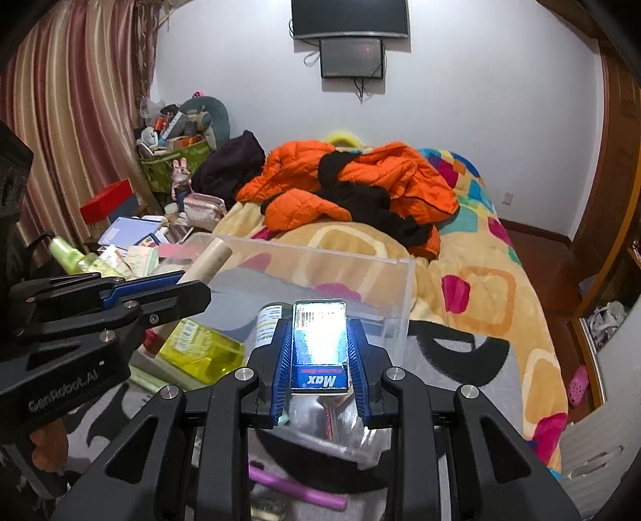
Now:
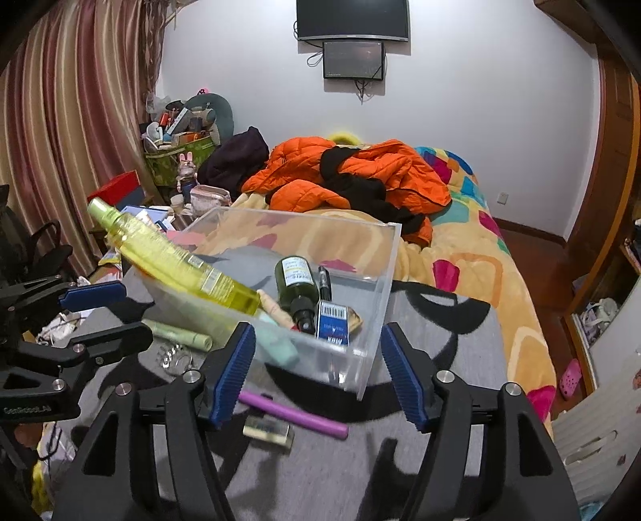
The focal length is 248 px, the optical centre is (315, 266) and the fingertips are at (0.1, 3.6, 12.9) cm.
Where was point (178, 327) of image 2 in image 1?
[158, 378]
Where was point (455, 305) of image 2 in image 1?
[473, 350]
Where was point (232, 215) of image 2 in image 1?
[219, 241]
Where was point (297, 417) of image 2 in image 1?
[291, 490]
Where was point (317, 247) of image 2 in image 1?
[315, 270]
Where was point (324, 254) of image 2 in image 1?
[322, 277]
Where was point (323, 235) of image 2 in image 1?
[320, 258]
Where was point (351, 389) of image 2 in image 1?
[352, 460]
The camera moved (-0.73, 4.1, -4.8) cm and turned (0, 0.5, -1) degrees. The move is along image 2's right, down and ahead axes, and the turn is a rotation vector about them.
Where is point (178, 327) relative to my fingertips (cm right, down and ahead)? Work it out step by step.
Match in image 1: (158, 378)
Lens distortion: too large to triangulate
Depth by eye ≈ 25.4 cm
Right of the camera ≈ -16.2 cm
Down from the camera ≈ 7.2 cm
Offset = (right, down, depth) − fingertips = (-16.2, 7.2, 25.4) − (0.1, 3.6, 12.9) = (-16.3, 3.6, 12.5) cm
Between the fingers? no
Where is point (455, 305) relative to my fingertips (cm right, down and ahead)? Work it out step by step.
Match in image 1: (473, 350)
Lens distortion: too large to triangulate
Depth by eye ≈ 24.8 cm
Right of the camera ≈ 16.0 cm
Down from the camera ≈ 4.5 cm
Offset = (right, down, depth) − fingertips = (16.0, 4.5, 24.8) − (0.1, 3.6, 12.9) = (15.9, 0.9, 11.9) cm
Between the fingers? no
